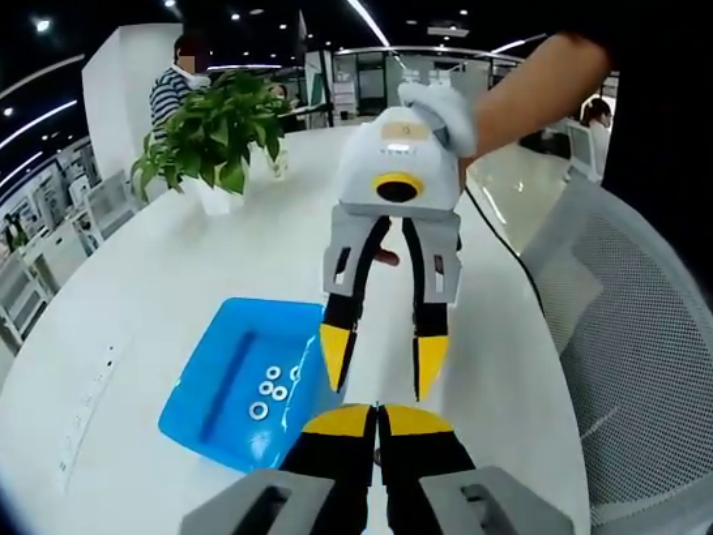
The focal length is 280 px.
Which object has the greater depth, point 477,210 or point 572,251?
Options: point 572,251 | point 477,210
point 477,210
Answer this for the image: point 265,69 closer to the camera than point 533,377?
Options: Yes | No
No
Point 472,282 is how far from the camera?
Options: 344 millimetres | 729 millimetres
344 millimetres
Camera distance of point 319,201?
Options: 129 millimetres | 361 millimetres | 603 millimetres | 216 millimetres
603 millimetres
